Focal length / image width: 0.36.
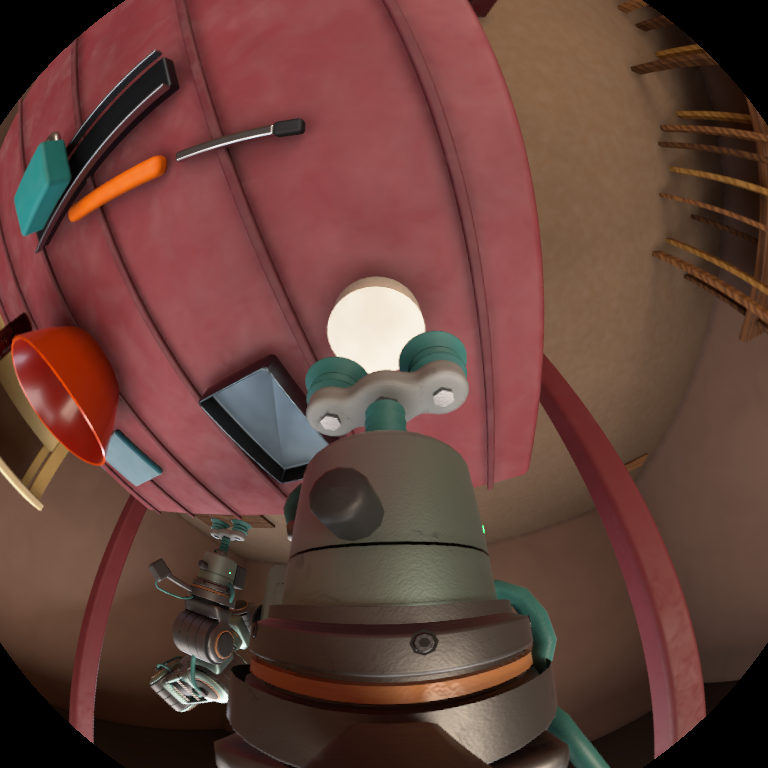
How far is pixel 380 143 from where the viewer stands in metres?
0.148

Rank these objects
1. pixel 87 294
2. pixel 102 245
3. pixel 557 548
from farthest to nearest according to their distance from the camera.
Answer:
pixel 557 548 → pixel 87 294 → pixel 102 245

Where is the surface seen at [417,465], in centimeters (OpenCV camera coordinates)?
(0.8, 1.8, 6.1)

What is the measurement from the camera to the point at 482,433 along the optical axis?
324 millimetres

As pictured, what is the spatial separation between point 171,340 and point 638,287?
1533mm

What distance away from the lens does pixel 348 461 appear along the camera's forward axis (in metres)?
0.063

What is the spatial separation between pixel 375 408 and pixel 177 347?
26.5 centimetres

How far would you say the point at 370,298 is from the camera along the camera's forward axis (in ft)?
0.639

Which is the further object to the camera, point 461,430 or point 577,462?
point 577,462

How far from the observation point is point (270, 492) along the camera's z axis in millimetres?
407

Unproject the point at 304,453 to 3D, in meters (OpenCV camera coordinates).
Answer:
(-0.101, 0.088, 0.338)

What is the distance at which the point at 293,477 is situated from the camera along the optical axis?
0.342m

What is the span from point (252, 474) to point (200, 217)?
0.349 m

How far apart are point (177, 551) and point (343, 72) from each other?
3.274 metres

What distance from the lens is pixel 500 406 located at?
29.8cm

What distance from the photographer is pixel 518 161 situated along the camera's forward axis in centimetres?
15.0

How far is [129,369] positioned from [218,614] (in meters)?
0.336

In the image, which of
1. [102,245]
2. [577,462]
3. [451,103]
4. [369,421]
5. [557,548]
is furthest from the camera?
[557,548]

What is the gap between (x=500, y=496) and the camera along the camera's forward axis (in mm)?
1726

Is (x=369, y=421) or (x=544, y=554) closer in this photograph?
(x=369, y=421)

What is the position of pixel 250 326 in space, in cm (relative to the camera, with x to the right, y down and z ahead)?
(-12.4, -5.3, 23.5)

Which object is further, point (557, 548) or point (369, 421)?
point (557, 548)

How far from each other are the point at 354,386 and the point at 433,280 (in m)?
0.142
